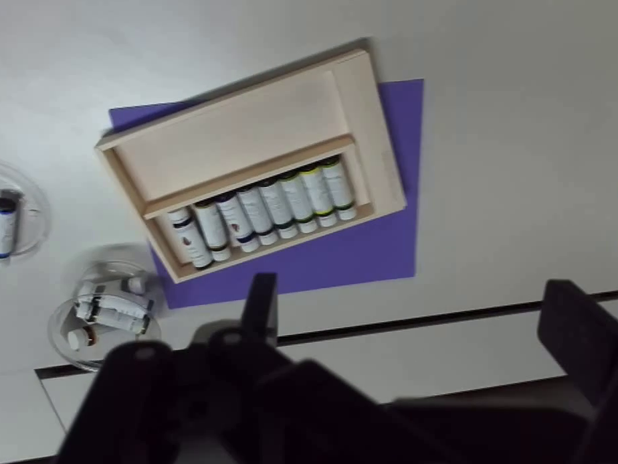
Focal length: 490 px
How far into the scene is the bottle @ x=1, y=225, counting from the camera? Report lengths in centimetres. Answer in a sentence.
The bottle @ x=1, y=225 lies at roughly 52.2 cm from the camera.
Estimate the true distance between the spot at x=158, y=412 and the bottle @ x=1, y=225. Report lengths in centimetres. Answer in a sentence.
The vector from the spot at x=158, y=412 to the bottle @ x=1, y=225 has a length of 51.9 cm.
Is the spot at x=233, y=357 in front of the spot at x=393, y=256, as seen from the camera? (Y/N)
Y.
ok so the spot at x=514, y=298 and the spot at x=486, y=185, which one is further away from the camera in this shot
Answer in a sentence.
Of the pair the spot at x=514, y=298 and the spot at x=486, y=185, the one farther out is the spot at x=514, y=298.
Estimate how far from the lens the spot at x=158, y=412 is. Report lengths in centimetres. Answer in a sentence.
Seen from the camera, the spot at x=158, y=412 lies at a depth of 9.6 cm.
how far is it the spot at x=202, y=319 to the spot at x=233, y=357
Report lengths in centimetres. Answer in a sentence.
Measured in 3D, the distance from the spot at x=202, y=319 to the spot at x=233, y=357 is 56.2 cm.
